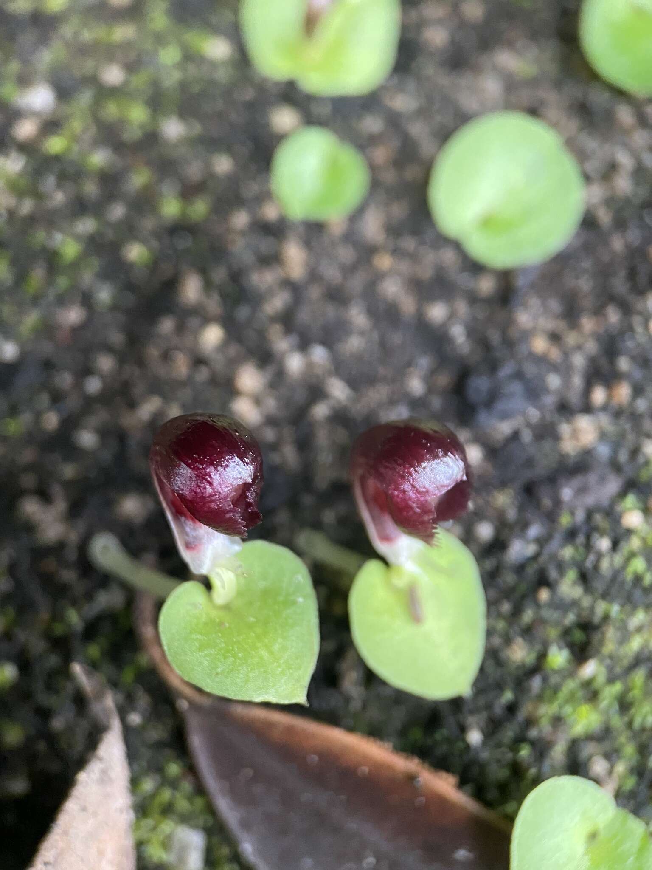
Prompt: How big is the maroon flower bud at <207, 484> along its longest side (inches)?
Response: Around 0.5 in, longest side.

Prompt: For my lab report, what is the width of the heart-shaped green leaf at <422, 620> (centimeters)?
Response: Best guess: 1.3 cm.

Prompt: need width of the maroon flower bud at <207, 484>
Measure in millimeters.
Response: roughly 9 mm

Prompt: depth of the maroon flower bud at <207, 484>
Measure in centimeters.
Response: 9.5 cm, roughly.

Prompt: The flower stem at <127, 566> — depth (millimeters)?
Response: It's 114 mm away.

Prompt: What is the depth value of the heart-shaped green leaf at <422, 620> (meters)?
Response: I'd estimate 0.109 m.

